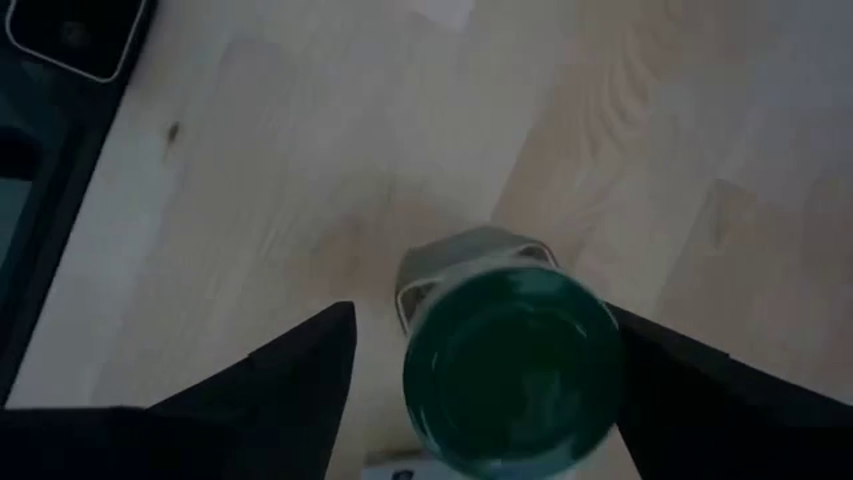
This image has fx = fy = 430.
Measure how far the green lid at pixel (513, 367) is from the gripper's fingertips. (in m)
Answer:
0.029 m.
